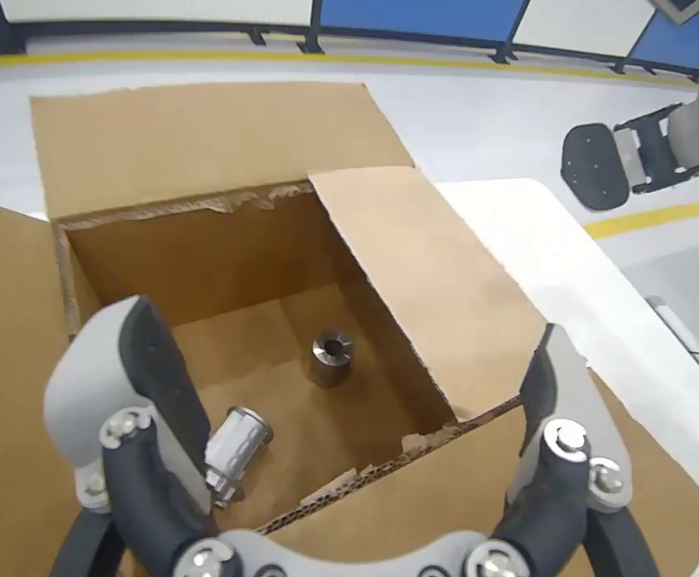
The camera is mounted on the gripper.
Question: Which is closest to the camera between the dark metal bushing at pixel column 332, row 358 and the silver ribbed cylinder at pixel column 233, row 445?
Answer: The silver ribbed cylinder

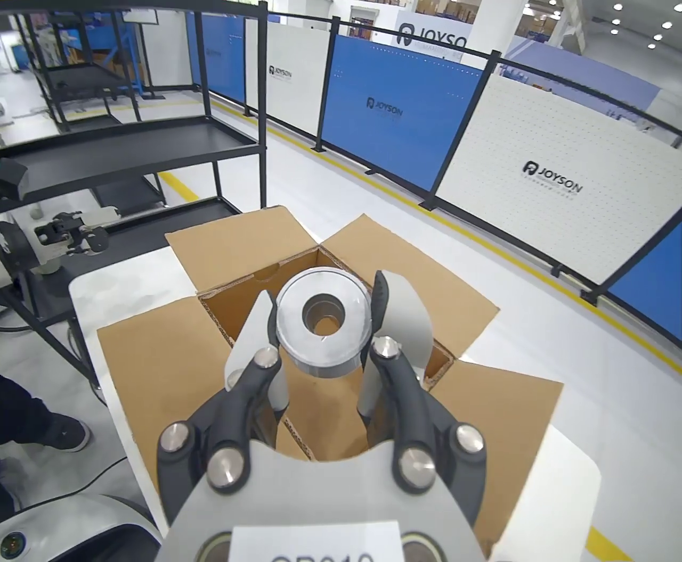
Question: Which is closest to the camera between the box at pixel column 160, row 362 and the spot at pixel column 589, row 414?
Answer: The box at pixel column 160, row 362

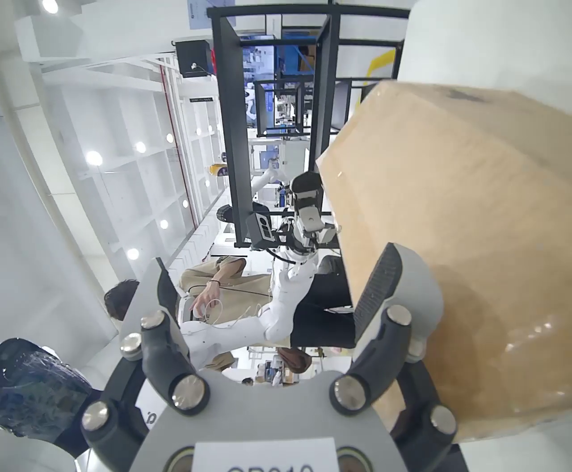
Question: Which is closest to the camera between the spot at pixel column 89, row 394 and the spot at pixel column 199, row 345?
Answer: The spot at pixel column 89, row 394

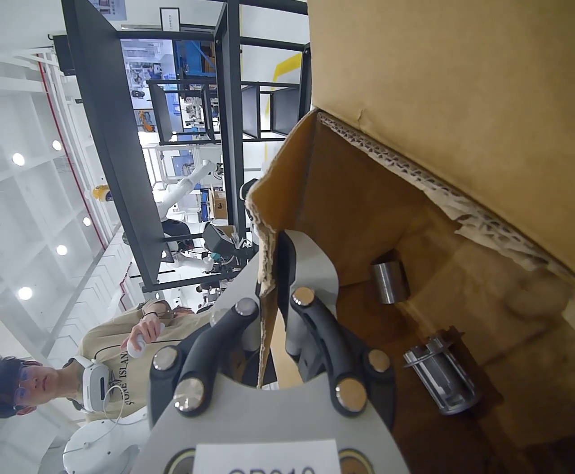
Question: Which is closest to the camera between the spot at pixel column 287, row 31 and the spot at pixel column 154, row 223?
Answer: The spot at pixel column 154, row 223

